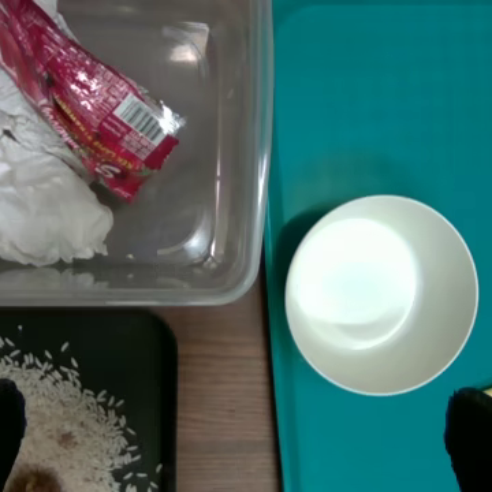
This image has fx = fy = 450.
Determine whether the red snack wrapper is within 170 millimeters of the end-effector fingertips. no
